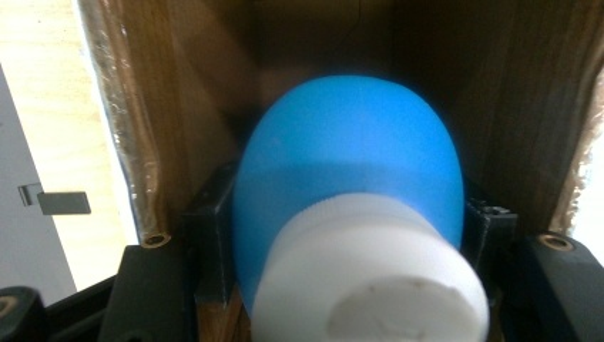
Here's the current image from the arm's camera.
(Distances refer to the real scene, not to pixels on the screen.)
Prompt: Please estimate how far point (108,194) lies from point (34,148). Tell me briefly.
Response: 7.1 centimeters or so.

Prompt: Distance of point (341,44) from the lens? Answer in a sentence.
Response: I'd estimate 21.5 centimeters.

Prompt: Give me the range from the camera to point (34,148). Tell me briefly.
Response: Roughly 26.1 centimeters.

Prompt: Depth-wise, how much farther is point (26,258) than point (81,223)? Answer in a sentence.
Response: Point (26,258) is farther by 21.4 centimeters.

